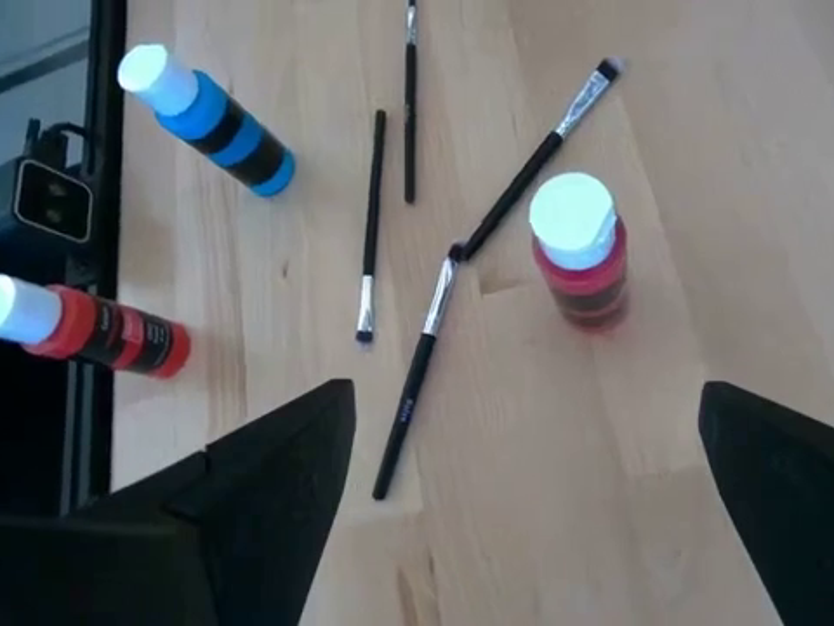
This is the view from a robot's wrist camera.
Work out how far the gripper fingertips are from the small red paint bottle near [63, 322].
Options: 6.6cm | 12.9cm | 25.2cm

25.2cm

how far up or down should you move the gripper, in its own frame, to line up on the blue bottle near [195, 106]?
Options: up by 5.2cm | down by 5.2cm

up by 5.2cm

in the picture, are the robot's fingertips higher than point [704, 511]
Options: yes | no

yes

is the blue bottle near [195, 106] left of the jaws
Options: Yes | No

Yes

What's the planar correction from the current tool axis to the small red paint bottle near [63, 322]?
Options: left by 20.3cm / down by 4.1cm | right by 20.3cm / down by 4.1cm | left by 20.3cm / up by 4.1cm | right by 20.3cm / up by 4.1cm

left by 20.3cm / down by 4.1cm

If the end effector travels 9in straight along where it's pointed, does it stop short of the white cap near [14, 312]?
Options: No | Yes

No

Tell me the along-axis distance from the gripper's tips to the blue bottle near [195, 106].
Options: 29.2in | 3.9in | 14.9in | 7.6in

7.6in

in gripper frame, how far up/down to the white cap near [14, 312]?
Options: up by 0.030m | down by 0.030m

down by 0.030m

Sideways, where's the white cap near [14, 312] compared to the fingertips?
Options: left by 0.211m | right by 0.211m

left by 0.211m

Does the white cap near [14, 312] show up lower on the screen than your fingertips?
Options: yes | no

no

